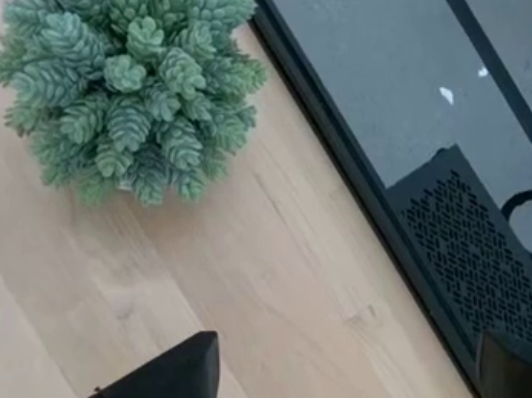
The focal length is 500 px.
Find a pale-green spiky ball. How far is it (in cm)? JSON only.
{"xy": [121, 63], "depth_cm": 23.2}
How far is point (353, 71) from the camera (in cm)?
142.5
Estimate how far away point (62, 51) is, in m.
0.227
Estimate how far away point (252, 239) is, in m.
0.380
